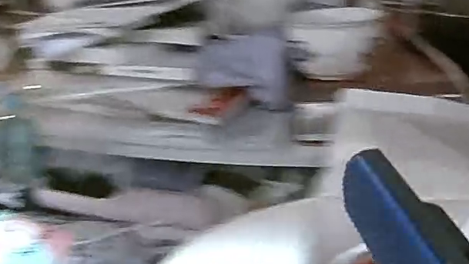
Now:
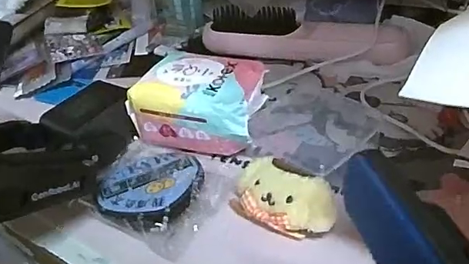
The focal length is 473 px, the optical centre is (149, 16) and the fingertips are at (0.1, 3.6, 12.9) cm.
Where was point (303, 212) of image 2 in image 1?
out of view
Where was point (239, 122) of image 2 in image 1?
out of view
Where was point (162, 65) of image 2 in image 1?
out of view
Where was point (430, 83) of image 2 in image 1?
out of view
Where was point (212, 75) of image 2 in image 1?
[29, 239]
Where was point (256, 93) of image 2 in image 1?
[66, 258]
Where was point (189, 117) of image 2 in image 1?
out of view
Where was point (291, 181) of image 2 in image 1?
out of view
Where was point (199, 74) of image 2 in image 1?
[18, 236]
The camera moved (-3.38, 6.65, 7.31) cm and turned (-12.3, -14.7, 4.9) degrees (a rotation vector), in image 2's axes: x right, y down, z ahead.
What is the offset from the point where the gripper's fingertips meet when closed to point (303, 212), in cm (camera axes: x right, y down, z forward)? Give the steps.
Match in image 1: out of view, so can't triangulate
Estimated depth ≈ 22.8 cm
Right of the camera ≈ 8.3 cm
Down from the camera ≈ 10.5 cm
Offset = (right, down, depth) - fingertips = (8.3, 10.5, 22.8) - (0.1, 3.6, 12.9) = (8.2, 6.9, 9.9) cm
Between the fingers? no
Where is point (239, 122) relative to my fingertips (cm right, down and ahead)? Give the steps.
Match in image 1: out of view, so can't triangulate
Estimated depth ≈ 28.7 cm
Right of the camera ≈ 5.6 cm
Down from the camera ≈ 6.6 cm
Offset = (right, down, depth) - fingertips = (5.6, 6.6, 28.7) - (0.1, 3.6, 12.9) = (5.5, 3.0, 15.8) cm
Between the fingers? no
